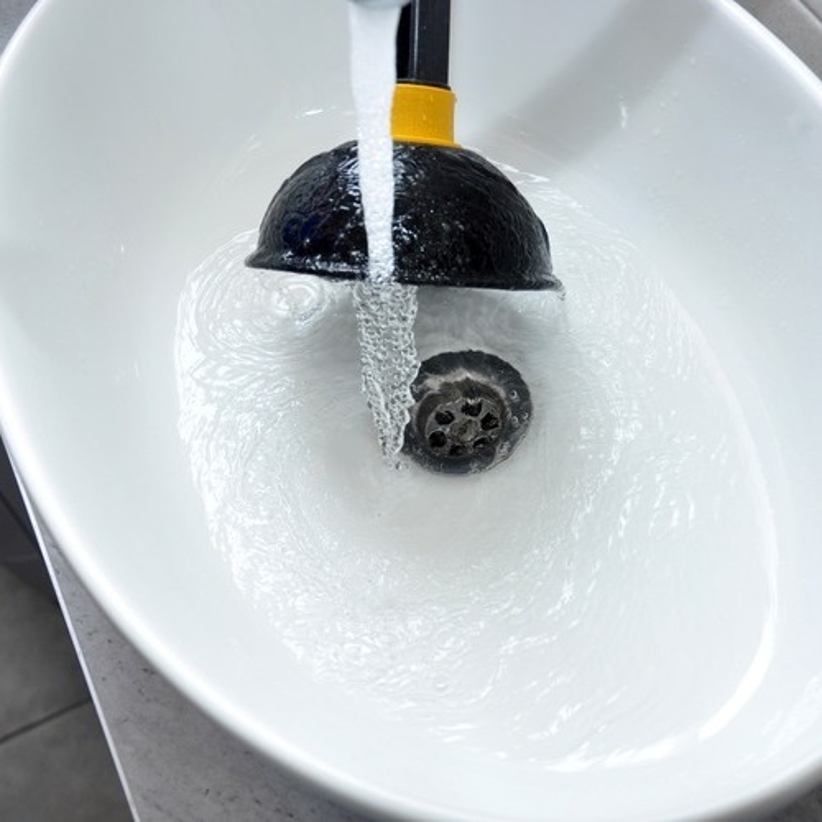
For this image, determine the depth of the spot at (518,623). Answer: 66.3 cm.
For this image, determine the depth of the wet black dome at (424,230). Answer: 61.8 cm.
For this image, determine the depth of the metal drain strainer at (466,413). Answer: 71.3 cm.
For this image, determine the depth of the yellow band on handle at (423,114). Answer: 65.2 cm.
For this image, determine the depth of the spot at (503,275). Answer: 63.7 cm.
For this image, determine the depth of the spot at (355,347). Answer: 73.2 cm.
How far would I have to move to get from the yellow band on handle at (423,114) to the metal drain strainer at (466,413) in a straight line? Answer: 15.5 cm.
